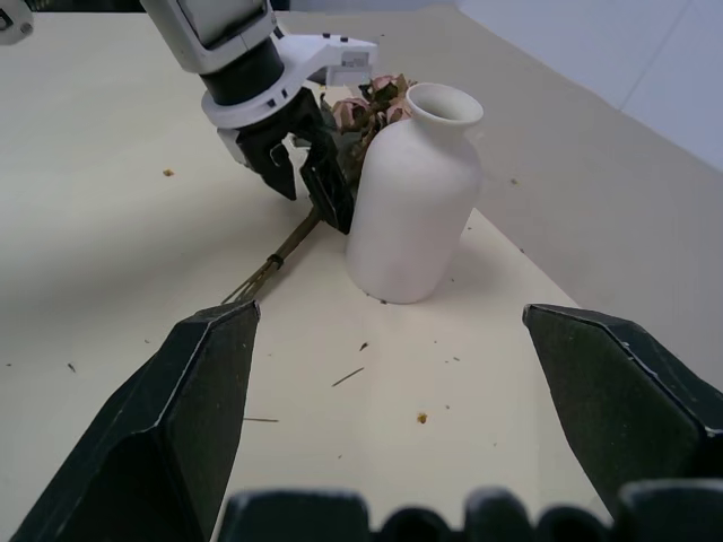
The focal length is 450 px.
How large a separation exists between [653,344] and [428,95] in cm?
22.4

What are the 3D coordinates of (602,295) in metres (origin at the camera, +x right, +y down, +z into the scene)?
(0.212, 0.022, 0.381)

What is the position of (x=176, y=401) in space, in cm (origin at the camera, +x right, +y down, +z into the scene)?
(-2.5, 1.8, 6.1)

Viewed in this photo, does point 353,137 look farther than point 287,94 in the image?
Yes

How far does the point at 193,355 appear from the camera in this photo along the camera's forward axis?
69 mm

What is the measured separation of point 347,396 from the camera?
271 millimetres

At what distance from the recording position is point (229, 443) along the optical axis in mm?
81

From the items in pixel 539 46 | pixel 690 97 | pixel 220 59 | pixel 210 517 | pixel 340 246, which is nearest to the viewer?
pixel 210 517

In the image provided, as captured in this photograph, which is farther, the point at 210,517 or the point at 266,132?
the point at 266,132

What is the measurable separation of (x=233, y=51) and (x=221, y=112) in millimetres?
39

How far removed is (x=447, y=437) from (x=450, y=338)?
0.247 feet

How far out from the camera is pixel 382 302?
1.079ft

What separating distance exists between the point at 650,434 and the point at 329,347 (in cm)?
23.8

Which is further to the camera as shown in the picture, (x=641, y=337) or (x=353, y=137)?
(x=353, y=137)

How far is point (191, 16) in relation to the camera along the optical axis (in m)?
0.222

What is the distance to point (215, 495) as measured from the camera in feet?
0.236

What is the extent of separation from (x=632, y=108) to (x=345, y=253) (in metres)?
0.539

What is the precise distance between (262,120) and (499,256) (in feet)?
0.756

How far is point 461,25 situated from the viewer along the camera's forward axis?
2.750 ft

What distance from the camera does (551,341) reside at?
9.3 centimetres

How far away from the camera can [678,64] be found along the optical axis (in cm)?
57.7

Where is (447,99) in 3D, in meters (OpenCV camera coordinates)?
(0.054, -0.101, 0.263)

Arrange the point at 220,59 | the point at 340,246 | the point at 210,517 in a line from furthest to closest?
the point at 340,246 → the point at 220,59 → the point at 210,517
